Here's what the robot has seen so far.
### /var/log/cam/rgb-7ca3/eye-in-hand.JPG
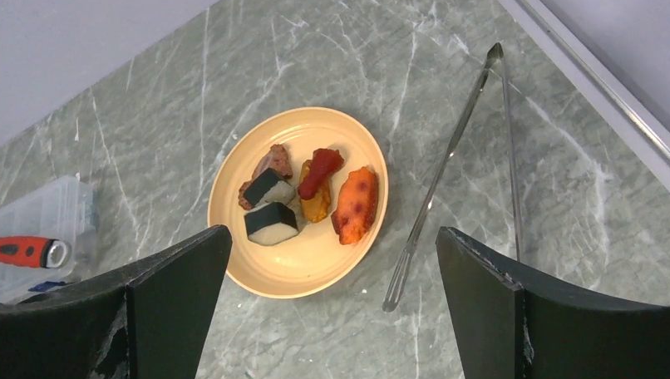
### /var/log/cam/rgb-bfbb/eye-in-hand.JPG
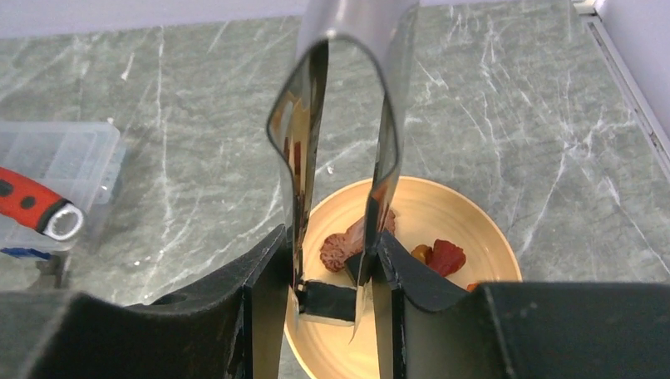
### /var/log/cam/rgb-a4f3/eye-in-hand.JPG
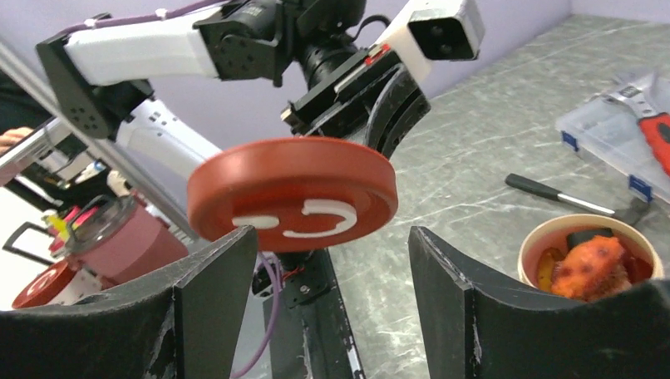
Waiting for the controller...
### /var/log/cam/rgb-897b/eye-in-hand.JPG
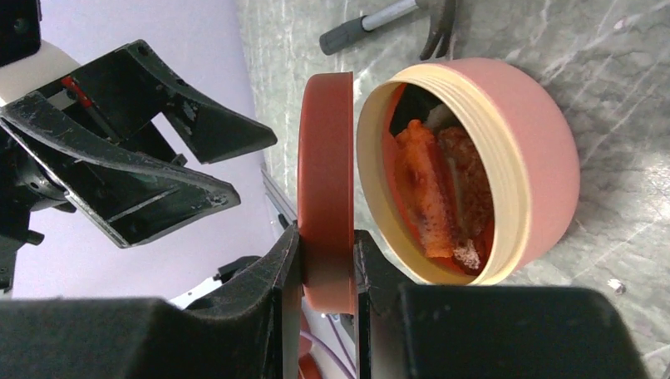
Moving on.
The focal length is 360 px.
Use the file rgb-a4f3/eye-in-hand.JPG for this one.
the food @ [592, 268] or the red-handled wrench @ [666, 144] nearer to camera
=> the food
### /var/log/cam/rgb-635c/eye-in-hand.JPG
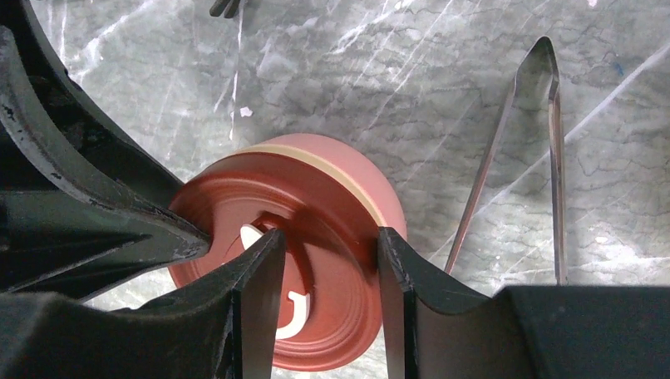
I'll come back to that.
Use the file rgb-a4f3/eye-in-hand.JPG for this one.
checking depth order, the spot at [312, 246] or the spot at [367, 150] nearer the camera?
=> the spot at [367, 150]
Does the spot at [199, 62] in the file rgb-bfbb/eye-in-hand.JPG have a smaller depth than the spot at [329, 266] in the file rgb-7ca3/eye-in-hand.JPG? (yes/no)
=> no
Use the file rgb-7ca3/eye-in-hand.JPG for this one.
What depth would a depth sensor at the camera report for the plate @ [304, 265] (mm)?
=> 356mm
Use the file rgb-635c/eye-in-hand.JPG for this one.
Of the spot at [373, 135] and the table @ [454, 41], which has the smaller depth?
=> the table @ [454, 41]
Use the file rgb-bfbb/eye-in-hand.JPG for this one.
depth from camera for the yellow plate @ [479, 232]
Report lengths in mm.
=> 319mm
